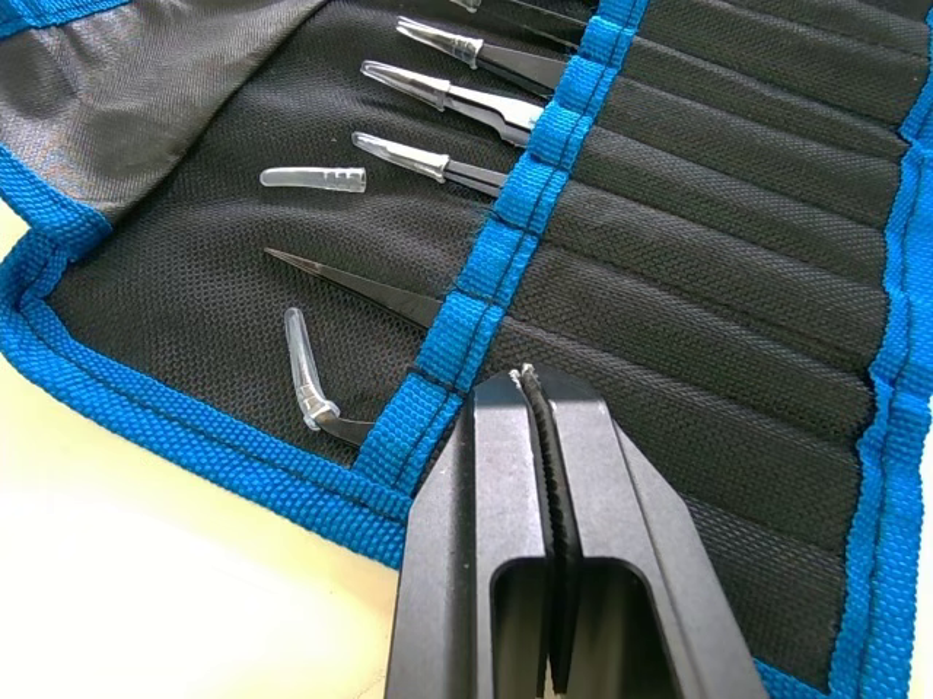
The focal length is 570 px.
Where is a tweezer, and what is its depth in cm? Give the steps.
Position in the image: (535, 73)
Opposite edges: (419, 41), (559, 80)
Size in pixels = √((559 - 419)² + (80 - 41)²) = 145 px
Real size ≈ 3.7 cm
Distance = focal length × real size / size in pixels = 570 × 3.7 / 145 = 14.5 cm
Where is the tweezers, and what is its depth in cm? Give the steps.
Position in the image: (439, 166)
Opposite edges: (351, 137), (500, 187)
Size in pixels = √((500 - 351)² + (187 - 137)²) = 157 px
Real size ≈ 3.7 cm
Distance = focal length × real size / size in pixels = 570 × 3.7 / 157 = 13.4 cm
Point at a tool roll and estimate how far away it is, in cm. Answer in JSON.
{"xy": [701, 243], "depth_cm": 11.8}
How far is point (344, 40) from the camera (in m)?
0.14
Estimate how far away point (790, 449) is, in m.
0.10
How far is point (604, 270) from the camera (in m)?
0.12
